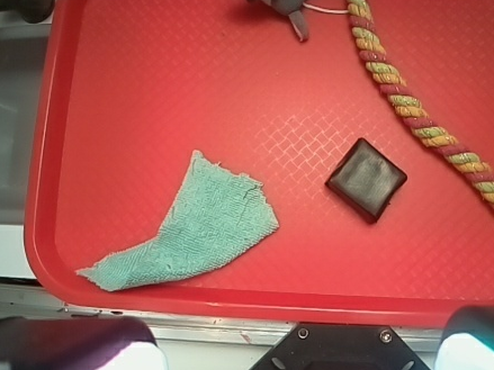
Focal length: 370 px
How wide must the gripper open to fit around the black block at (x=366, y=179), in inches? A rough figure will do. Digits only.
2
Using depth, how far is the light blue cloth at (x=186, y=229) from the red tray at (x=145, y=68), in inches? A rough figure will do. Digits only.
6
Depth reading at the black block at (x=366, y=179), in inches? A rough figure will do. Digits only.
12
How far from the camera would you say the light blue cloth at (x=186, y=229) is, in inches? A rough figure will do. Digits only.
12
